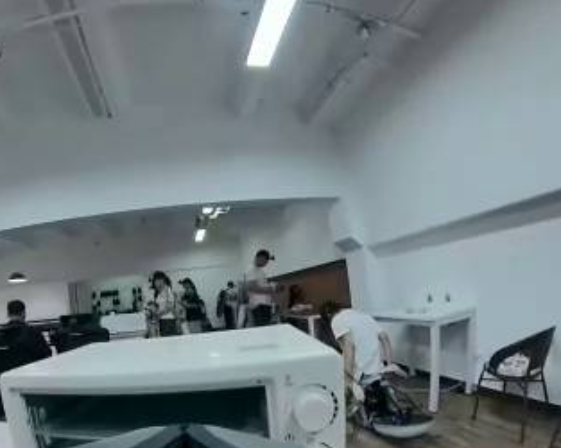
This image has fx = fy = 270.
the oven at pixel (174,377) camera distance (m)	0.22
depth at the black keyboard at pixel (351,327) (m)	Not in this picture
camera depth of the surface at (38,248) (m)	3.49
